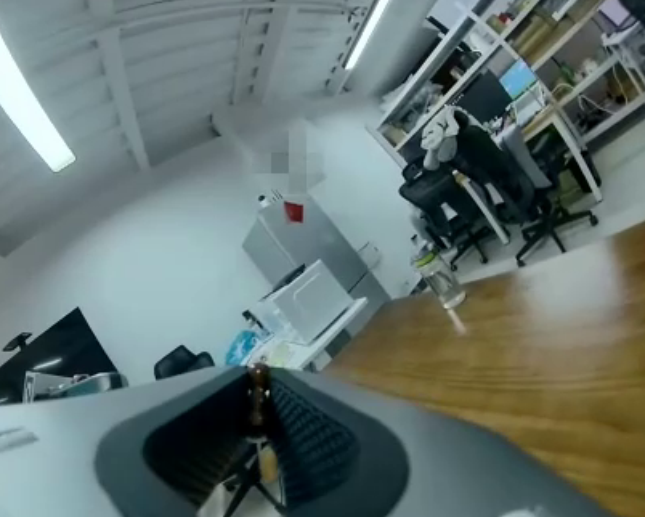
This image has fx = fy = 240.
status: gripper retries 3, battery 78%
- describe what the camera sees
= A tilted view of a white-walled room with a shiny wooden tabletop, a grey fridge, a white microwave, office chairs and shelving, with a dark gripper-like part in the foreground.
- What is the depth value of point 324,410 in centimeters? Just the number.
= 7.2
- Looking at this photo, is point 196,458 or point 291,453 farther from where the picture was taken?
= point 291,453
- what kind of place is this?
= an office or workshop room
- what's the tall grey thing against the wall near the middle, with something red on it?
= a fridge
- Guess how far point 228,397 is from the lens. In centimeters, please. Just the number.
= 8.3
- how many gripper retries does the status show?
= It shows 3 gripper retries.
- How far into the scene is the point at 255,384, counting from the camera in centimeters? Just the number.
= 9.7
